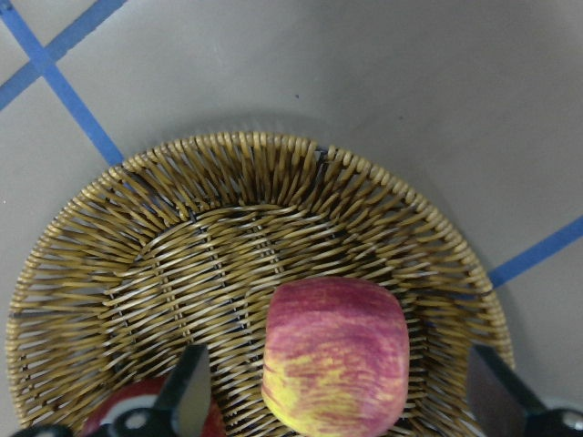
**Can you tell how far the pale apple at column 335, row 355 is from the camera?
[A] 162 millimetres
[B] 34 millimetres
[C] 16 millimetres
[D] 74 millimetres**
A

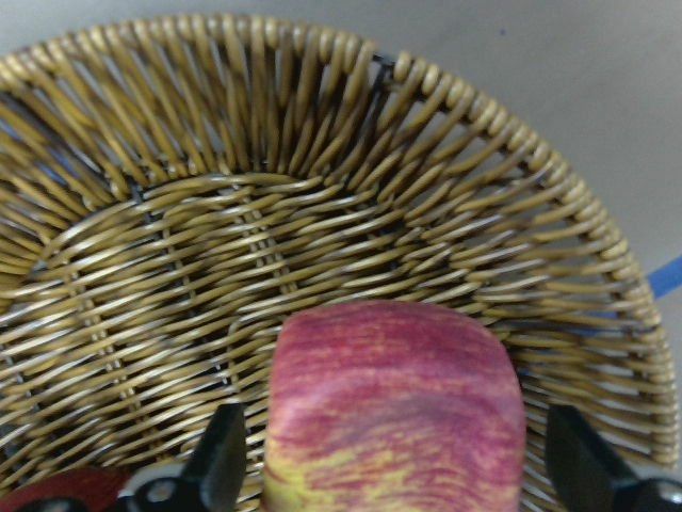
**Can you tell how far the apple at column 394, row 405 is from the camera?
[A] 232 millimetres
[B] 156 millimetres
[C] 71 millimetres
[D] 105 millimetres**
D

